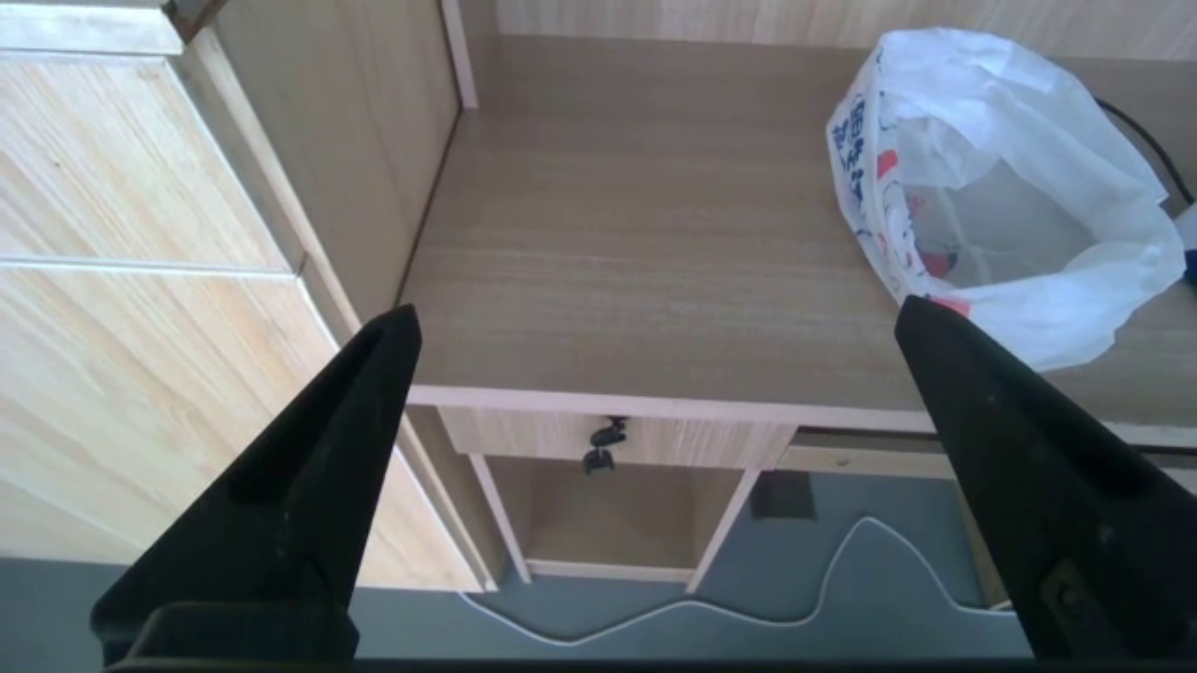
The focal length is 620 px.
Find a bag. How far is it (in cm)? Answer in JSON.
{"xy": [1003, 187], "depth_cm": 56.5}
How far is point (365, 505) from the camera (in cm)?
10.2
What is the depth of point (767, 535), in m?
1.100
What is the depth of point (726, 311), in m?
0.487
